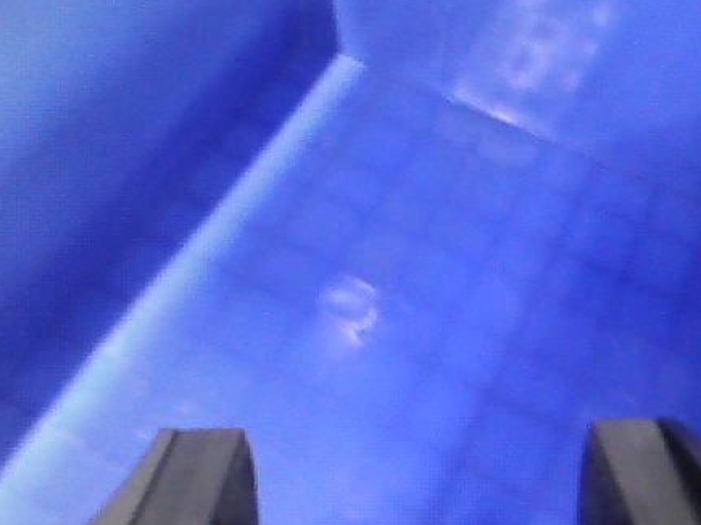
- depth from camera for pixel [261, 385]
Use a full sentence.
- The depth of pixel [261, 385] is 35.7 centimetres.
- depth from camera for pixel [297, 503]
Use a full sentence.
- The depth of pixel [297, 503] is 32.9 centimetres.
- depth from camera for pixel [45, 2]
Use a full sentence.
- The depth of pixel [45, 2] is 27.5 centimetres.
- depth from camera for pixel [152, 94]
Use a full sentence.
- The depth of pixel [152, 94] is 35.0 centimetres.
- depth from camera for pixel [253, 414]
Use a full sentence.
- The depth of pixel [253, 414] is 34.9 centimetres.
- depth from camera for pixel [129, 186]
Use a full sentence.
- The depth of pixel [129, 186] is 36.8 centimetres.
